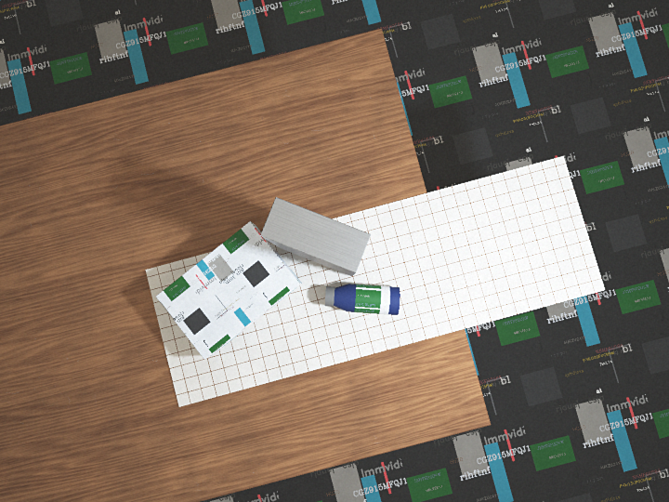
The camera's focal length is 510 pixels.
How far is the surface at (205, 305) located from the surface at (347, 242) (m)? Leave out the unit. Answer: 0.259
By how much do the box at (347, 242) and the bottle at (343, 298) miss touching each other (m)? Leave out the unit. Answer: 0.012
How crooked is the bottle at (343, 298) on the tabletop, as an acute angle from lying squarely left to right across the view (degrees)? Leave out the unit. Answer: 4
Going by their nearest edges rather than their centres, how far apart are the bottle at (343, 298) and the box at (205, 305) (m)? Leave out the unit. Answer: 0.038
